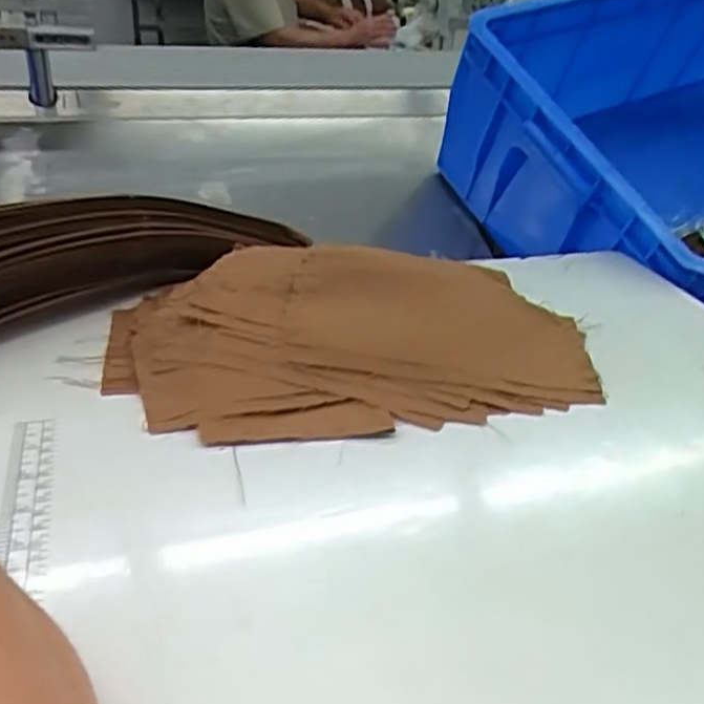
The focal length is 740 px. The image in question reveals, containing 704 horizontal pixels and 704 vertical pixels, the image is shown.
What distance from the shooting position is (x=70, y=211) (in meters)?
0.49

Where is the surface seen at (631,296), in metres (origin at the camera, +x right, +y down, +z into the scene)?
(0.224, -0.045, 0.593)

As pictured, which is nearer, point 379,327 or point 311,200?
point 379,327

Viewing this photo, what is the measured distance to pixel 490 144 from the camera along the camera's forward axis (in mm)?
812

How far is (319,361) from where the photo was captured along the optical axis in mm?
460

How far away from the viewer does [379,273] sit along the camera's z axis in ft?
1.74

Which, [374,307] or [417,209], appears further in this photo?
[417,209]

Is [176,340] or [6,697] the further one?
[176,340]

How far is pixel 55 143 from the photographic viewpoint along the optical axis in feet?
2.62

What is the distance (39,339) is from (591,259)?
46.6 centimetres

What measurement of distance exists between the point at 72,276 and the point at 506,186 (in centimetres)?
48.5

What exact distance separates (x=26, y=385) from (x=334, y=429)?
18.8cm

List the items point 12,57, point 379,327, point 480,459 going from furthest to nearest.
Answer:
point 12,57 > point 379,327 > point 480,459

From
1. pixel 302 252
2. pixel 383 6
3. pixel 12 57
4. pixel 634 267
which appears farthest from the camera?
pixel 383 6

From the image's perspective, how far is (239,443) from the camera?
408mm

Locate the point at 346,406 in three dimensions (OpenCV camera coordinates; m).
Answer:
(-0.003, 0.032, 0.438)

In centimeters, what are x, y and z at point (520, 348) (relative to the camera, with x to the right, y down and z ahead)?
(11.1, -0.2, 48.7)

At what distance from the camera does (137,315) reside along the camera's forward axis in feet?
1.67

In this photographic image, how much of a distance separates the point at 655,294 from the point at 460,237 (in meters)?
0.38

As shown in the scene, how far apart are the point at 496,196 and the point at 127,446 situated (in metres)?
0.56

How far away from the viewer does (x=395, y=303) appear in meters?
0.51

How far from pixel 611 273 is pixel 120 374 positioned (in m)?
0.42

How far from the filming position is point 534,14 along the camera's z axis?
0.80 m
